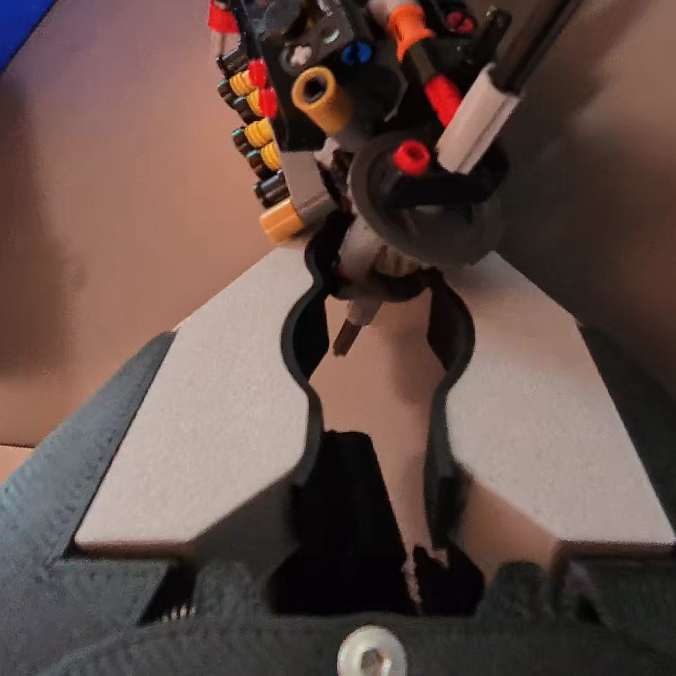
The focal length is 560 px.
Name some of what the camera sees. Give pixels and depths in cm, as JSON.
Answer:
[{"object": "lego model", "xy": [324, 12], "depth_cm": 9.1}]

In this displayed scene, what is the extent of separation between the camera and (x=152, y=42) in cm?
24.7

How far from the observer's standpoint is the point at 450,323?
9.9 centimetres

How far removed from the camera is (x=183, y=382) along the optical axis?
87 millimetres

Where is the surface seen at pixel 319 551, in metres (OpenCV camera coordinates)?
(-0.004, 0.059, 0.168)

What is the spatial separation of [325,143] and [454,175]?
29 mm

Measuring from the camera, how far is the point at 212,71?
21.7cm

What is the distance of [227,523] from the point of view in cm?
6.9

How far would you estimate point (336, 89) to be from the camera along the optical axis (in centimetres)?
8.7

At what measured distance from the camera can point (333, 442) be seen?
176 millimetres

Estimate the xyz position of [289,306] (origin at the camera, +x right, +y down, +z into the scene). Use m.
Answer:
(-0.008, -0.006, 0.100)

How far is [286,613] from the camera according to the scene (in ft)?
0.555

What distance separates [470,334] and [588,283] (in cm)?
4.7
